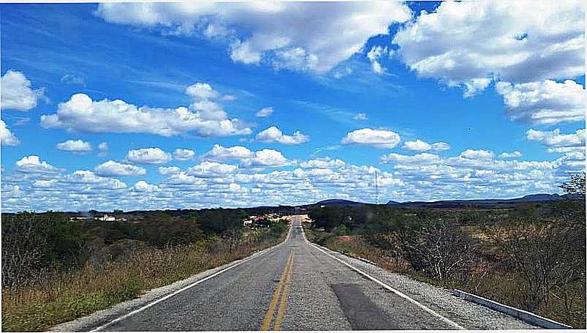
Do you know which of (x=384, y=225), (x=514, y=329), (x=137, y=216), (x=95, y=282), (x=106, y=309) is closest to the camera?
(x=514, y=329)

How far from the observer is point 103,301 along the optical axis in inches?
568

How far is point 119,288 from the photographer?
16.5 metres

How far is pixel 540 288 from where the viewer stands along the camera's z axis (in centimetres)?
1585

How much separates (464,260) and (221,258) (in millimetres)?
17343

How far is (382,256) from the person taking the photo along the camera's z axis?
1635 inches

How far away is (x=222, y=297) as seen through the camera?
1586cm

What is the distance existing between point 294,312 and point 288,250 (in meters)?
44.4

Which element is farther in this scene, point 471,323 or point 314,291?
point 314,291

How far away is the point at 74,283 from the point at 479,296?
11.2 metres

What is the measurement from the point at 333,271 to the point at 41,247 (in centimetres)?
1248

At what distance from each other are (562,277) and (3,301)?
1409 cm

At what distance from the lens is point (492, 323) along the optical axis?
1169 cm

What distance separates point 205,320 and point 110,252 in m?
34.3

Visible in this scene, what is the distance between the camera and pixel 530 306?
14.7 m

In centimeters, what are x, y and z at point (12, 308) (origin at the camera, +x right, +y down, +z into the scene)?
(-591, 299, 1237)

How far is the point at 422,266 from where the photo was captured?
25609 mm

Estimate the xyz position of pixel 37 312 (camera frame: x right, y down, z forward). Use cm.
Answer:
(-529, 301, 1214)

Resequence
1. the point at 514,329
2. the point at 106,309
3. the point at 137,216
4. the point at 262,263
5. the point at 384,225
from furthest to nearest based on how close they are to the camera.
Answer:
the point at 137,216 > the point at 384,225 > the point at 262,263 > the point at 106,309 > the point at 514,329

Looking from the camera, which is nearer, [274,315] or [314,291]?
[274,315]

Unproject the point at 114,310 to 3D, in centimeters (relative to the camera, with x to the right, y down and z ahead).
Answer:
(-410, 330, 1344)

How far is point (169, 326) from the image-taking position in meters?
11.2

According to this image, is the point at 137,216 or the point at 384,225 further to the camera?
the point at 137,216
